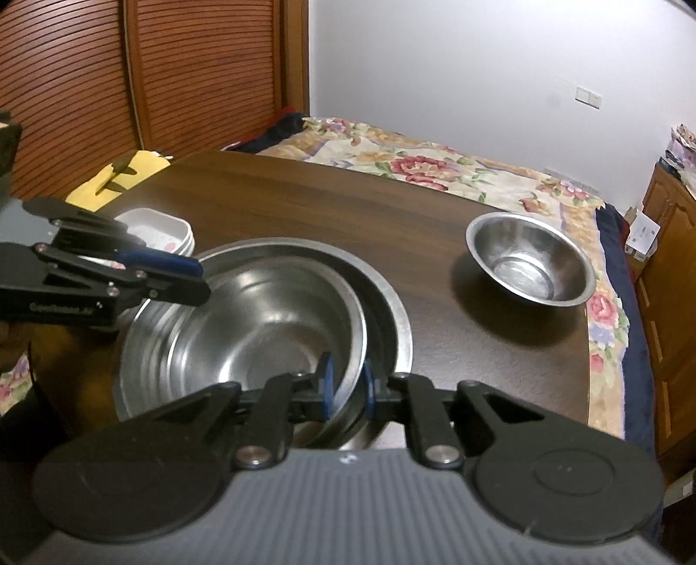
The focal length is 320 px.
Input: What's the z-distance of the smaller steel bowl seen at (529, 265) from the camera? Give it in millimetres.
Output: around 303 millimetres
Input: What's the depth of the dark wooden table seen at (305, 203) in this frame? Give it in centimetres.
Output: around 39.5 centimetres
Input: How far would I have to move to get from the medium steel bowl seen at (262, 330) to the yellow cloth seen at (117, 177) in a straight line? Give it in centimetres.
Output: around 85.9 centimetres
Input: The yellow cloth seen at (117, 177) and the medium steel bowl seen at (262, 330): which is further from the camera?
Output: the yellow cloth
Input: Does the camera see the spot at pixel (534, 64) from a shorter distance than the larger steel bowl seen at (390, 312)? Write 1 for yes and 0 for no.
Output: 0
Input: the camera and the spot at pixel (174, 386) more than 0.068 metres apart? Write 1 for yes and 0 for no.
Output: 1
